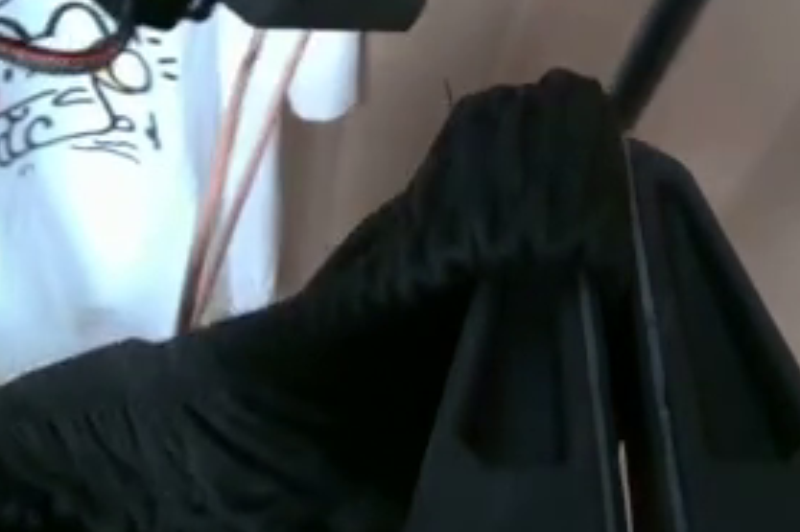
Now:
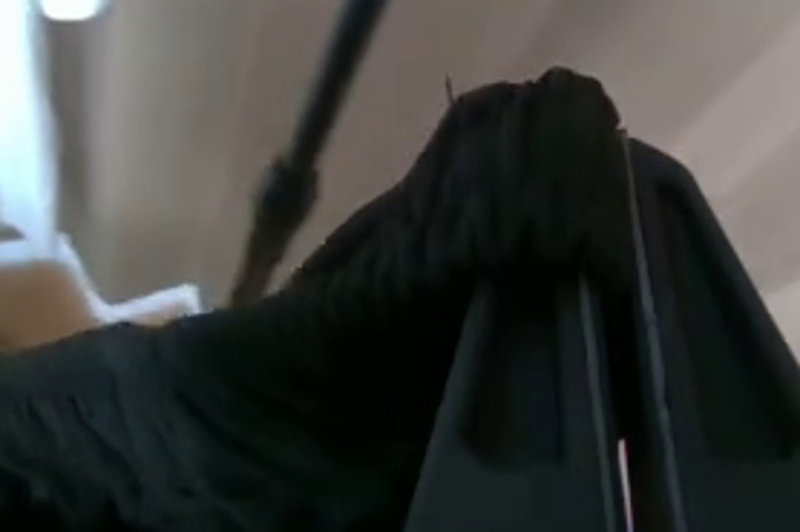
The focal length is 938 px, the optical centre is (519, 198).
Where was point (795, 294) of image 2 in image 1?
out of view
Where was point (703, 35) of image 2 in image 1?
out of view
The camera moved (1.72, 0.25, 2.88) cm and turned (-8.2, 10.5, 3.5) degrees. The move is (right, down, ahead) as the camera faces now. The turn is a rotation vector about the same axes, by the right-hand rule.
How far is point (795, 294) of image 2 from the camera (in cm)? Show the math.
In image 1: out of view, so can't triangulate
Estimated depth ≈ 77.5 cm
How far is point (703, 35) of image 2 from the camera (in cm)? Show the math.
In image 1: out of view, so can't triangulate
Estimated depth ≈ 60.7 cm
